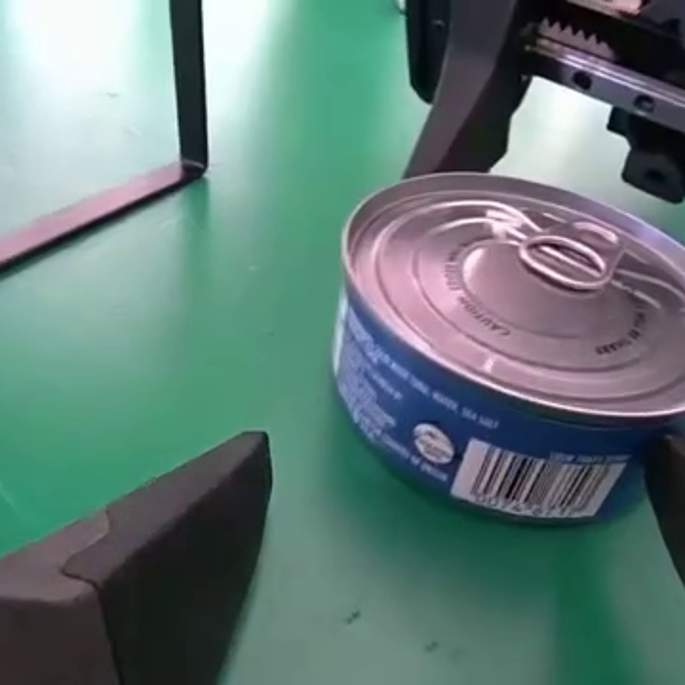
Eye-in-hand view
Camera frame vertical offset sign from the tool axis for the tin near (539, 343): up
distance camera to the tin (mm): 108
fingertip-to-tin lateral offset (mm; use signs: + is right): 13
